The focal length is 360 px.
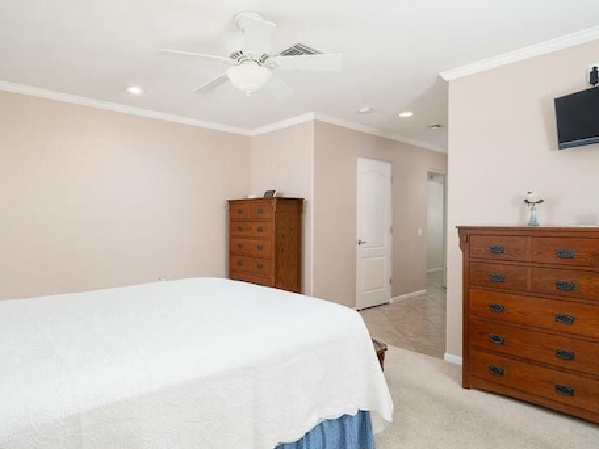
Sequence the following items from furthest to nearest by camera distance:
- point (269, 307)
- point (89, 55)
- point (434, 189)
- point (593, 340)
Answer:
point (434, 189)
point (89, 55)
point (593, 340)
point (269, 307)

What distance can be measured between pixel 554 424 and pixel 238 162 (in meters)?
4.16

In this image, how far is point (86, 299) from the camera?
2.00 meters

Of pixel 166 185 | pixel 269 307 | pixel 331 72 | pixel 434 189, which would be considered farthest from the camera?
pixel 434 189

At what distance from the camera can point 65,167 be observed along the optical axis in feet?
11.2

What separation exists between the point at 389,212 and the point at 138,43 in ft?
13.2

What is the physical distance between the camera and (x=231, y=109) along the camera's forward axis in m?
4.11

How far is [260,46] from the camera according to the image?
7.59ft

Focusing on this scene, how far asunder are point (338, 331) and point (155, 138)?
343cm

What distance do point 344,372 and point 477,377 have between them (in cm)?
149

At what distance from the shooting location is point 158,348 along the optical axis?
1212mm

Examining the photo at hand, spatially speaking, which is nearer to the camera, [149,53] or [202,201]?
[149,53]

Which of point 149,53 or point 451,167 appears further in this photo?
point 451,167

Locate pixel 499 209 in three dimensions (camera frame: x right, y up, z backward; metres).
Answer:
(1.57, 0.11, -3.05)

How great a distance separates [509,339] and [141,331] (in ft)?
7.69

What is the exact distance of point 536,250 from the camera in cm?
243

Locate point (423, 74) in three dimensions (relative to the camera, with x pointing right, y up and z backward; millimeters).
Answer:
(1042, 1283, -3315)

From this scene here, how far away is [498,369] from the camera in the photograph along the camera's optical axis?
8.35ft

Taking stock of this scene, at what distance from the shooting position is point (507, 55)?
3.00 m

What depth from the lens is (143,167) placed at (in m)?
3.99

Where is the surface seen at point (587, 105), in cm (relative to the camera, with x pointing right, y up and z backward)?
(184, 75, -258)

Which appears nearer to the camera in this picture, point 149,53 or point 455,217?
point 149,53

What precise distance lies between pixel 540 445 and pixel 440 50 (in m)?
2.64
